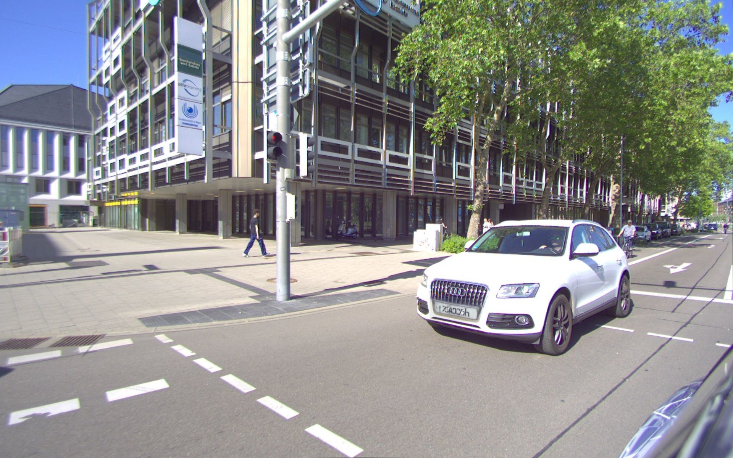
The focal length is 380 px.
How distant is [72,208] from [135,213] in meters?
25.1

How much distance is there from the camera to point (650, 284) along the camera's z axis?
9.98 m

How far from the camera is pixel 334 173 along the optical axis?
61.3 ft

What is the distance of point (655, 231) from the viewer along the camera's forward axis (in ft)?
116

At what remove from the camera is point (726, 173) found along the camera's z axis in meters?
49.7

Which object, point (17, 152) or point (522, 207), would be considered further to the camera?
point (17, 152)

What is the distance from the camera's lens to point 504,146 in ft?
104

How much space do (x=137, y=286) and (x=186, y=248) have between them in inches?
344

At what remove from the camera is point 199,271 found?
10.6m

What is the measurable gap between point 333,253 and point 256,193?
14.8m

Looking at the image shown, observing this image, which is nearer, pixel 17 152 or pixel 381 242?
pixel 381 242

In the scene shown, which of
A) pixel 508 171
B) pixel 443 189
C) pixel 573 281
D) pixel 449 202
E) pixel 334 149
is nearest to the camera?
pixel 573 281

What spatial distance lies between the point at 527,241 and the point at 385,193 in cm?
1757

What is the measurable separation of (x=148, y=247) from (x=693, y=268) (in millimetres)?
22597

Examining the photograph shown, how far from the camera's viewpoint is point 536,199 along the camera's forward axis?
37.2 m

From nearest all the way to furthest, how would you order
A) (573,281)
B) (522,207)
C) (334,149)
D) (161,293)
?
(573,281) → (161,293) → (334,149) → (522,207)

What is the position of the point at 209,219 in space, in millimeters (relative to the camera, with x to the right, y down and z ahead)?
(-14078, -461, 35038)

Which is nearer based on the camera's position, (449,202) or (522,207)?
(449,202)

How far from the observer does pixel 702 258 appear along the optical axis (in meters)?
17.0

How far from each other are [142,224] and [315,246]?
933 inches

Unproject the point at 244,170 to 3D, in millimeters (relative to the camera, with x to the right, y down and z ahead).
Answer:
(-5129, -2282, 16564)

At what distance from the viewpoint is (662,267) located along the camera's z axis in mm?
13601

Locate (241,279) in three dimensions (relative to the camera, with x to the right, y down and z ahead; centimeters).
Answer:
(-302, 133, 954)
